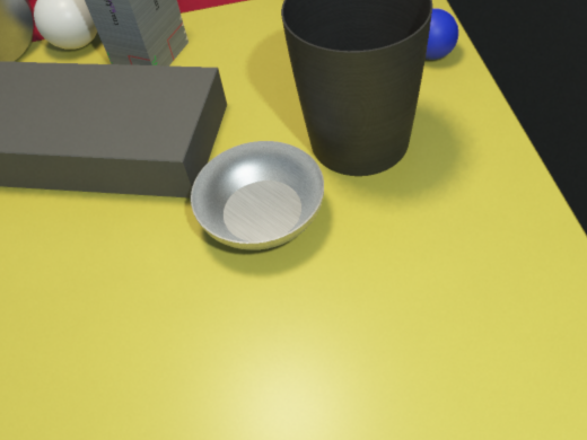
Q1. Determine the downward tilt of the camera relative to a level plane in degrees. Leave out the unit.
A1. 52

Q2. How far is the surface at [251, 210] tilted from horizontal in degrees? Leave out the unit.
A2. 0

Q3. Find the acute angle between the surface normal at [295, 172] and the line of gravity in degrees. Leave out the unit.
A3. 44

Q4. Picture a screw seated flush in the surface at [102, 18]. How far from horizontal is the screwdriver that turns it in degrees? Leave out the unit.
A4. 0

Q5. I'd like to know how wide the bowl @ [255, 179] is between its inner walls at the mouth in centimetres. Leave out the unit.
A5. 9.0

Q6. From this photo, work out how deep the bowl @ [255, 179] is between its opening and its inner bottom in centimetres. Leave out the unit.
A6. 2.4

